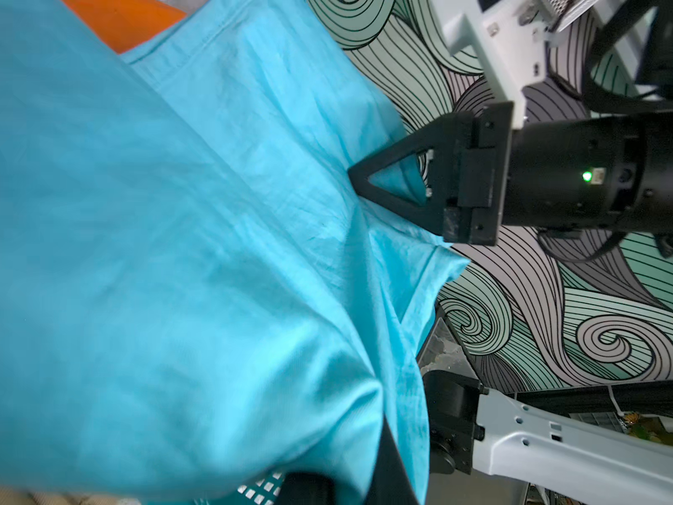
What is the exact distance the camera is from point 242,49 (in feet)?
0.517

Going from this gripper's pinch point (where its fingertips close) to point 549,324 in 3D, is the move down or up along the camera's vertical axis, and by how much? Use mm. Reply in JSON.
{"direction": "down", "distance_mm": 78}

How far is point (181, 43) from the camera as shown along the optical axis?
0.140 metres

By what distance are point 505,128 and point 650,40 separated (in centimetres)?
7.4

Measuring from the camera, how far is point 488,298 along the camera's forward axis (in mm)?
568

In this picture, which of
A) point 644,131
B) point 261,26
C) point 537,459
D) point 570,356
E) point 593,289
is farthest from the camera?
point 570,356

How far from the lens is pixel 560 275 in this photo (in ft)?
1.580

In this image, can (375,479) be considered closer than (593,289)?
Yes

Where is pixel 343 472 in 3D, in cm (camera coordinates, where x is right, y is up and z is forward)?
(0.2, -4.6, 6.3)

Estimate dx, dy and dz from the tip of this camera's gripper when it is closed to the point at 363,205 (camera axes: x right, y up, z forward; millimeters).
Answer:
(16, 81, 99)

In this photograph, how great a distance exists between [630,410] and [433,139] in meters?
0.648

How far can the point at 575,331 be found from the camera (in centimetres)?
50.7

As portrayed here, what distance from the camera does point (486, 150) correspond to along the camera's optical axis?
138mm

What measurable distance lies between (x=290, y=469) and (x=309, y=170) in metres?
0.145

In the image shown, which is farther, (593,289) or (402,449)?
(593,289)

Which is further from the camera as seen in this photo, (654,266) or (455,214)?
(654,266)

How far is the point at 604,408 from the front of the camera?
50.0 cm

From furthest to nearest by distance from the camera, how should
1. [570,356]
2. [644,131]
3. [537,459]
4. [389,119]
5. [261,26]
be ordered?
[570,356] → [537,459] → [389,119] → [261,26] → [644,131]

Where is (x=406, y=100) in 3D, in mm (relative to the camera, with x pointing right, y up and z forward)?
(127, 256, 506)

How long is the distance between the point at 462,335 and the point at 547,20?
591 millimetres

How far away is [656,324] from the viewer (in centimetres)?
43.7

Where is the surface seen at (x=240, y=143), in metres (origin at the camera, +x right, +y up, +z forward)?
(-0.050, 0.053, 0.151)

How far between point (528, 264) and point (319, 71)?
496mm

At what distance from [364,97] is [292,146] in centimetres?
7.6

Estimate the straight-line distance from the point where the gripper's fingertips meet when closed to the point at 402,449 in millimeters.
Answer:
60

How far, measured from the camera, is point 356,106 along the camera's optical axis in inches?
8.07

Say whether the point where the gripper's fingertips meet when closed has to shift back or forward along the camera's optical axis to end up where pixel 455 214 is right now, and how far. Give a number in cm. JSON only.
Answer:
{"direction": "forward", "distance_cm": 5.7}
